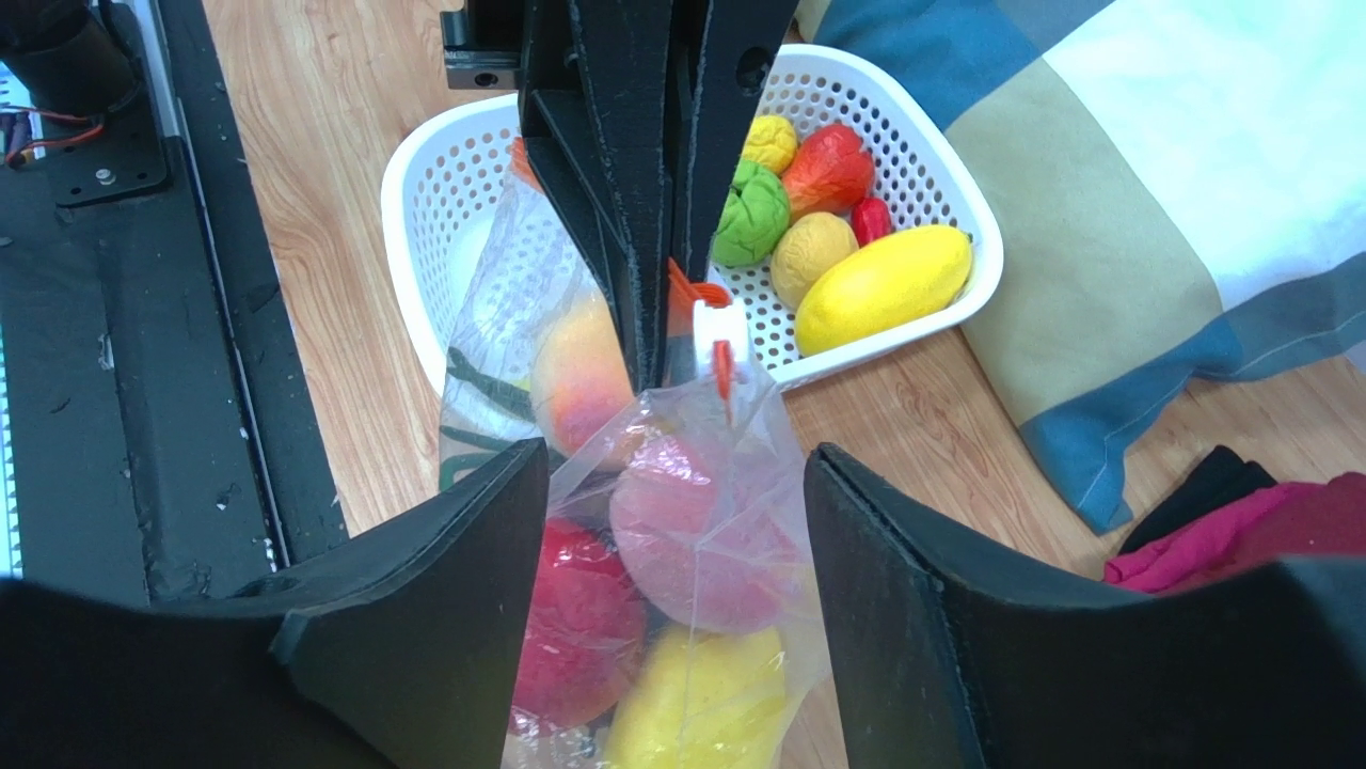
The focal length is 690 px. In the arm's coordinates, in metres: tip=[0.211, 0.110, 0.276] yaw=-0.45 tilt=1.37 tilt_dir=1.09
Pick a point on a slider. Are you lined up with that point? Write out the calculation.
Slider: pixel (718, 329)
Going straight down, the gripper lands at: (607, 632)
Error right in the picture ≈ 0.003 m
Error up in the picture ≈ 0.012 m
Picture right, in the arm's axes = (cos(yaw), sin(yaw)) = (cos(-0.45), sin(-0.45)) = (0.900, -0.435)
Picture up, in the arm's axes = (-sin(yaw), cos(yaw)) = (0.435, 0.900)
Move = error right × picture right + error up × picture up = 0.003 × (0.900, -0.435) + 0.012 × (0.435, 0.900) = (0.008, 0.009) m
Goal = tip + move = (0.211, 0.110) + (0.008, 0.009) = (0.219, 0.119) m
Distance to move = √(0.008² + 0.009²) = 0.012 m
Lined up (within 0.02 m)? 0.012 < 0.02, so yes
